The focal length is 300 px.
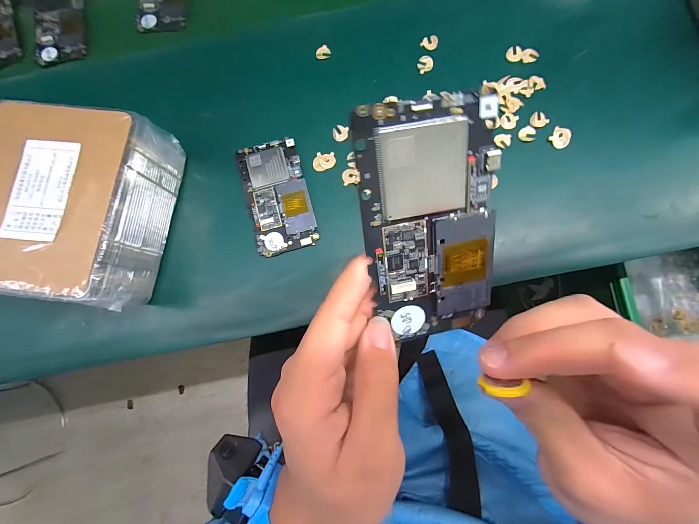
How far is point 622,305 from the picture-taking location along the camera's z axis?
435 millimetres

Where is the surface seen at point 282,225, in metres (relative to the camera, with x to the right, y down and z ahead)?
(-0.070, -0.039, 0.319)

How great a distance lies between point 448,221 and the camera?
149 mm

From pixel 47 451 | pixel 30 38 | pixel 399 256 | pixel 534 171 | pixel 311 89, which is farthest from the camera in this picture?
pixel 47 451

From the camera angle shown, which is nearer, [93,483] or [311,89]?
[311,89]

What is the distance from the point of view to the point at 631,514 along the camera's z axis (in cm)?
12.9

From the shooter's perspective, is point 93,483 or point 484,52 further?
point 93,483

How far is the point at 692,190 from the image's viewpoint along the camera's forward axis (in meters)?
0.318

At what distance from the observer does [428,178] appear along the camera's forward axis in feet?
0.455

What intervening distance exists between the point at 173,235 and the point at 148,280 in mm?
54

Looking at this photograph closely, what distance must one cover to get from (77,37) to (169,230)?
307mm

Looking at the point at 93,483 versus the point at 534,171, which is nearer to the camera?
the point at 534,171

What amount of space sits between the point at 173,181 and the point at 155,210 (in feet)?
0.128

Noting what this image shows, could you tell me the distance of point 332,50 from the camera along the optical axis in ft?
1.175

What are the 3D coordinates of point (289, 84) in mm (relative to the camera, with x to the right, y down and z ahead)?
(-71, -209, 356)

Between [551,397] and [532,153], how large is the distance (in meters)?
0.286

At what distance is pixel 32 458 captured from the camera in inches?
36.58

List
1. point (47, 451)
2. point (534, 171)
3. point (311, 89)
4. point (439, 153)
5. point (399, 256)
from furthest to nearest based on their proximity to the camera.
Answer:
point (47, 451)
point (311, 89)
point (534, 171)
point (399, 256)
point (439, 153)

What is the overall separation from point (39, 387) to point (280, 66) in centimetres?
117.9

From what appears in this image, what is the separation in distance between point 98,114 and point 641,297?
0.840 meters

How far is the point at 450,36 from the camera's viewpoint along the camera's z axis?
1.149 feet

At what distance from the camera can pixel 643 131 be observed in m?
0.334

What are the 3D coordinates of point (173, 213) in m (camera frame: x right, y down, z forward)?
(-0.190, -0.052, 0.328)
